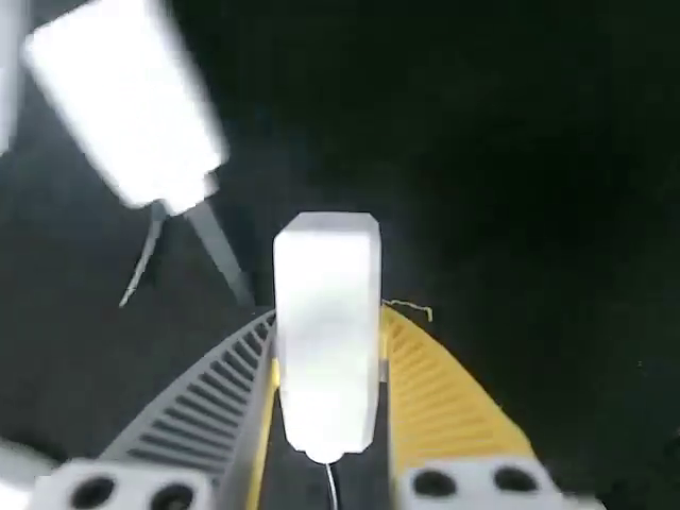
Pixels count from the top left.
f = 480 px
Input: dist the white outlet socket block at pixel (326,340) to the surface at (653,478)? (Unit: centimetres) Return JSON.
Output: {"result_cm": 20}
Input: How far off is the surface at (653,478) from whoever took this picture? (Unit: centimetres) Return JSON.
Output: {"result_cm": 22}
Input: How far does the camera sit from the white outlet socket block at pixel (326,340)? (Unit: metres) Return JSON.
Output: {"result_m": 0.11}
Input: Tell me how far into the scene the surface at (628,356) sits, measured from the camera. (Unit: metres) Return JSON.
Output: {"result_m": 0.19}
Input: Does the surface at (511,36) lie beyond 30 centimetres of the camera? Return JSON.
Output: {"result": false}
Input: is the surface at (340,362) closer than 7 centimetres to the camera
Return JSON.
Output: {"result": false}
